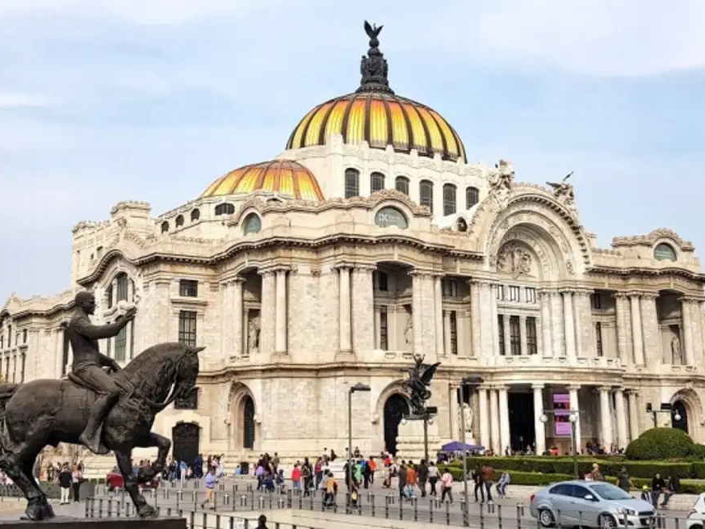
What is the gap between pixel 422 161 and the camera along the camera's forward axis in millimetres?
75085

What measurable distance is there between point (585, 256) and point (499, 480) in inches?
1218

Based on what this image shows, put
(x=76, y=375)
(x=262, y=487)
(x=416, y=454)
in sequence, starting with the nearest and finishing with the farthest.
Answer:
(x=76, y=375) < (x=262, y=487) < (x=416, y=454)

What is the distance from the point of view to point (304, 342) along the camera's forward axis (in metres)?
57.7

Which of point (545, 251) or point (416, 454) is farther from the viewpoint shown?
point (545, 251)

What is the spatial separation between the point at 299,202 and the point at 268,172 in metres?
9.95

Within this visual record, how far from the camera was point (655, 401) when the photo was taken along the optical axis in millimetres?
70072

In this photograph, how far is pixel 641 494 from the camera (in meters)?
35.1

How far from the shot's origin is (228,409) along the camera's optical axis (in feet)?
197

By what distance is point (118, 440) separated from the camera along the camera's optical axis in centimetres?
1705

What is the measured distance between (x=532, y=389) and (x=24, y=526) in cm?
5091

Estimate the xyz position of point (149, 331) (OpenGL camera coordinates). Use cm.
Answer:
(-1353, -447, -6104)

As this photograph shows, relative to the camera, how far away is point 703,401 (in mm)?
72070

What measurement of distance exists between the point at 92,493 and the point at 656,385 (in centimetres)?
4691

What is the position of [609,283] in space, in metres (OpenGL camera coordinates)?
(19.60, -1.42, -70.27)

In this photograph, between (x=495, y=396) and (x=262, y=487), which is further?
(x=495, y=396)

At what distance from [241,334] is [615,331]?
29.9 meters

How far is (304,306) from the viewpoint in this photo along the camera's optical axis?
5824 cm

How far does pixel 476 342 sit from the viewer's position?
6281 centimetres

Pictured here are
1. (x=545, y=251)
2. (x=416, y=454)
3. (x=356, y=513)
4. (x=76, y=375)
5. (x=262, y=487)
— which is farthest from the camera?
(x=545, y=251)

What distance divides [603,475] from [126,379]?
101 feet

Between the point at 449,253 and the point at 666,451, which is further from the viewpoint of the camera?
the point at 449,253

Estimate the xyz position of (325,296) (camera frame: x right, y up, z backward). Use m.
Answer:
(-1.75, -2.06, -58.54)
